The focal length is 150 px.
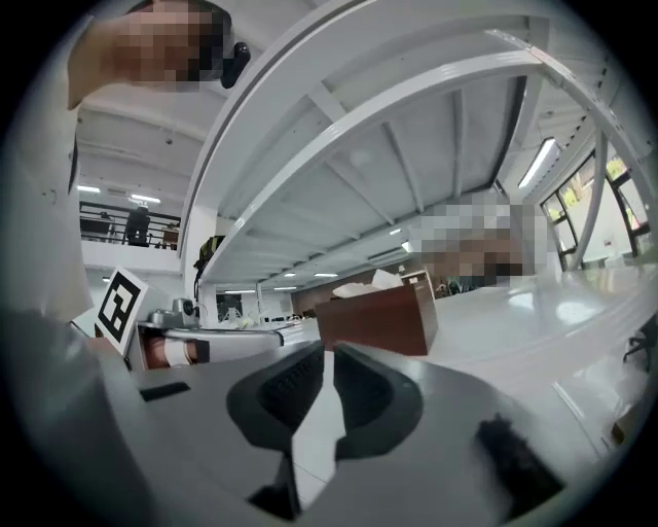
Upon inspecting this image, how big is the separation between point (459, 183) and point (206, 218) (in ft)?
6.240

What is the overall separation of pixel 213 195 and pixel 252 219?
1.238 metres

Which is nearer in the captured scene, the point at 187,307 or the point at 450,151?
the point at 187,307

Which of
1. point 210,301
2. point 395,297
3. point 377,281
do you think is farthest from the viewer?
point 210,301

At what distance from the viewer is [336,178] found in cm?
40.5

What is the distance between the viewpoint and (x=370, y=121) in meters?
0.209

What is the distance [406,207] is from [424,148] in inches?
12.80

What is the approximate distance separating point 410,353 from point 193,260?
1.652 metres

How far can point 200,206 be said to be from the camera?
1248 millimetres

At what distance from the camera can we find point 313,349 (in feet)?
0.322

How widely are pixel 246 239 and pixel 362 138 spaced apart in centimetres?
53.7

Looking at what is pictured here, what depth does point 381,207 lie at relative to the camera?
57.6 centimetres

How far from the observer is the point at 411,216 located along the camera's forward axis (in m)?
0.678

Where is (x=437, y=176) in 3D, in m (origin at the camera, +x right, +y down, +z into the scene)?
(0.373, -0.301, 0.433)

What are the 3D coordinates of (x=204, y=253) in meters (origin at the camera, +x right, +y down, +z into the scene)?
(-1.055, -0.078, 1.091)

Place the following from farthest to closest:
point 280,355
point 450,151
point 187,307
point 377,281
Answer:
1. point 450,151
2. point 377,281
3. point 187,307
4. point 280,355

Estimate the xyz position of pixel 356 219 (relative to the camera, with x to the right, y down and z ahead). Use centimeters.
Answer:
(11.8, -19.4, 67.5)

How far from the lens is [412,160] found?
360 mm

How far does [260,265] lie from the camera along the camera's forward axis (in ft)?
3.133

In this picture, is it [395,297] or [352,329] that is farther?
[352,329]

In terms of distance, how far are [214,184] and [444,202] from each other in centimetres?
164.1

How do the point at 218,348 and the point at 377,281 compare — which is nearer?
the point at 218,348

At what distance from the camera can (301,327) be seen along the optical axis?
2.199 ft
